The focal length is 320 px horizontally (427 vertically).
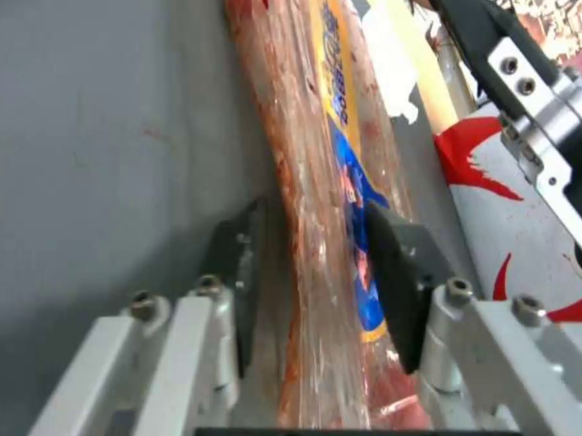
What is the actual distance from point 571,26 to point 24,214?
1.798 metres

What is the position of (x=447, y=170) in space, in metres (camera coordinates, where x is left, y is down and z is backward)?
(-0.215, -0.049, -0.428)

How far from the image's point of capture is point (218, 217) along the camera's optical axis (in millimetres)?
120

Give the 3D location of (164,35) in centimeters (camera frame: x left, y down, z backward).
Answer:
(5.1, -5.6, -12.8)

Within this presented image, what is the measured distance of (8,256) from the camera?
0.072 meters

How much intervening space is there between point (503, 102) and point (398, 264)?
3.29 inches

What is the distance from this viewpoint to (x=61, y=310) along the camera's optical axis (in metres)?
0.075

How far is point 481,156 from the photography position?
1.325 ft

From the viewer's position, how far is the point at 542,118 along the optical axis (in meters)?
0.125

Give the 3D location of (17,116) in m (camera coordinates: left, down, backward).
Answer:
(0.071, -0.020, -0.082)

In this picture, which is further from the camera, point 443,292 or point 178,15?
point 178,15

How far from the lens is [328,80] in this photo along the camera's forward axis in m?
0.132

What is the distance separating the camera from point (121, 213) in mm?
93

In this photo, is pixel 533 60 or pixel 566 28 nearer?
pixel 533 60

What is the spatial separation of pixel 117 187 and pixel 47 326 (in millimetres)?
34

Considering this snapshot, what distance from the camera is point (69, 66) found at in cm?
9.6

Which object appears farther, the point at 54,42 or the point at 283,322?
the point at 283,322

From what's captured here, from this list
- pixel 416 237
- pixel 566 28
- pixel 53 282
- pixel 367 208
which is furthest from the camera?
pixel 566 28

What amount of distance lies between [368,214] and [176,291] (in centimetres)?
7.2

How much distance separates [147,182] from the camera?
0.103 metres

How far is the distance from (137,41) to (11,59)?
0.135 ft

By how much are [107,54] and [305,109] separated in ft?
0.226

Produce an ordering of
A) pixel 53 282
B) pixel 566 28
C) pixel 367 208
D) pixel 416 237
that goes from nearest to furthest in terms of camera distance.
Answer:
pixel 53 282, pixel 416 237, pixel 367 208, pixel 566 28
